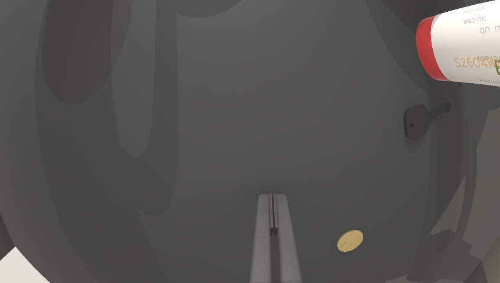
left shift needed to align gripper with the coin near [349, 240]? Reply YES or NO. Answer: NO
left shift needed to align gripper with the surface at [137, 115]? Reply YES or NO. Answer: YES
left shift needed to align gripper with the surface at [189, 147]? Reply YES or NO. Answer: YES
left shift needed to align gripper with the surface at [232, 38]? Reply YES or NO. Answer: YES
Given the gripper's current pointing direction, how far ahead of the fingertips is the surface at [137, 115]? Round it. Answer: 2 centimeters or so.
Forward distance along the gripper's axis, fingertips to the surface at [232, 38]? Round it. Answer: That'd be 4 centimeters.
